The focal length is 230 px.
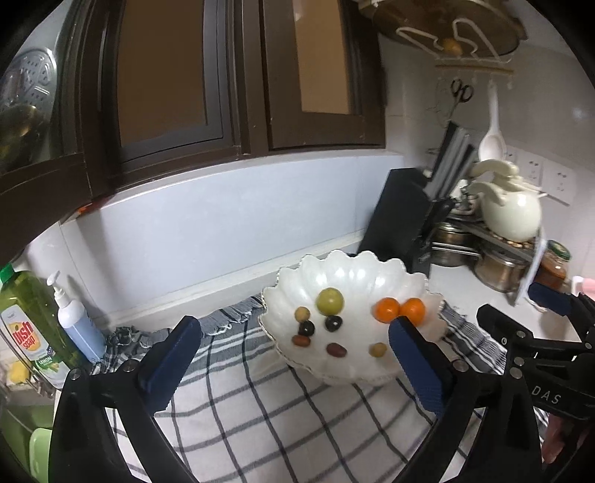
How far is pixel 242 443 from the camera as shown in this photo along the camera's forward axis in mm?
198

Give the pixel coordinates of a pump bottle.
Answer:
(74, 320)

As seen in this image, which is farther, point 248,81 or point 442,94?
point 442,94

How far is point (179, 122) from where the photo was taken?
38.1 centimetres

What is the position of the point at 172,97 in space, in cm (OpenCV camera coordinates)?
(-25.7, -32.7, 34.8)

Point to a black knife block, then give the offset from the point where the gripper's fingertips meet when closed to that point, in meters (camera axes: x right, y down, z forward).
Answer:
(405, 212), offset (0.197, -0.107, 0.238)

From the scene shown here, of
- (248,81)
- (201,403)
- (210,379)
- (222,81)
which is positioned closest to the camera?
(201,403)

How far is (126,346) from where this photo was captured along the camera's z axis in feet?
0.976

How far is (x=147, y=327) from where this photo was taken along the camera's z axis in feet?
1.136

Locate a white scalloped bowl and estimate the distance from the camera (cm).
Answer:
(357, 271), 43.3 cm

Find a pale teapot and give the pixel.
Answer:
(513,212)

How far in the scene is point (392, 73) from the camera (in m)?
0.436

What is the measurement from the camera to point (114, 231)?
0.277m

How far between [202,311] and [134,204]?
0.229 m

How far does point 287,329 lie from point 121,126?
0.515 meters

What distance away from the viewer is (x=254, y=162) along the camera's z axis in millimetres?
379

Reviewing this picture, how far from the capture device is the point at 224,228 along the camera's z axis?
1.242 ft

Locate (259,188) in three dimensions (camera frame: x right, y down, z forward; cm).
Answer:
(-6.2, -11.0, 38.1)

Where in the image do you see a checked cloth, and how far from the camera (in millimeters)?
(260,409), 243 millimeters

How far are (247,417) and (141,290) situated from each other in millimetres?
278

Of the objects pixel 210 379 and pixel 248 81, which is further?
pixel 248 81

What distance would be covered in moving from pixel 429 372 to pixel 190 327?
10.5cm

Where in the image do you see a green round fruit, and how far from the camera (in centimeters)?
(330, 300), 36.5 centimeters
